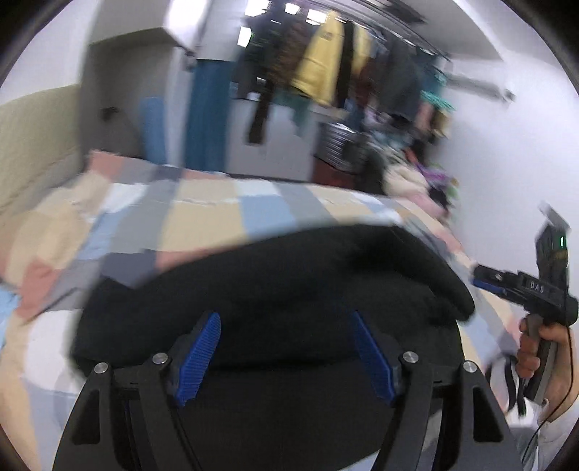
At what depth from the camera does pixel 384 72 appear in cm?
112.5

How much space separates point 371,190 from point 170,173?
1799 millimetres

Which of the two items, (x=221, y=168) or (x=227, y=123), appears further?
(x=221, y=168)

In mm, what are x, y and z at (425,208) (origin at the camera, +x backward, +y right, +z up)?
(-1625, 1192, 383)

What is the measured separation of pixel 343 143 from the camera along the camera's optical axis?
180.8cm

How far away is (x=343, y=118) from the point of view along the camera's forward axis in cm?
207.0

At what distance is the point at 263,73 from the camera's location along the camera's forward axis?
1.219 metres

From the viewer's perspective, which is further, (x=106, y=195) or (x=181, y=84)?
(x=181, y=84)

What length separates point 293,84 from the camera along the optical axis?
3.356 ft

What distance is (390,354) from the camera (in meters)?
0.072

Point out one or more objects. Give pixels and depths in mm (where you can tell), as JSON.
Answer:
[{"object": "large black garment", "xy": [289, 290]}, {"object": "patchwork bed cover", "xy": [202, 217], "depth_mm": 659}, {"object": "blue curtain", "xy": [206, 115], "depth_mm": 1704}]

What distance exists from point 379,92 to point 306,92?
656mm

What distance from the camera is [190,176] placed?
2.823 ft

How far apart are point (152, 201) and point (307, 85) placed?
1.065 meters

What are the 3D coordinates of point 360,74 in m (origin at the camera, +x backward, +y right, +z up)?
(-1.273, 0.587, 1.422)

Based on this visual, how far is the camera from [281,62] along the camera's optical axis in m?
0.849

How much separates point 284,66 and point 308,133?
138.7 centimetres

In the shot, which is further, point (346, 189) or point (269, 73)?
point (346, 189)
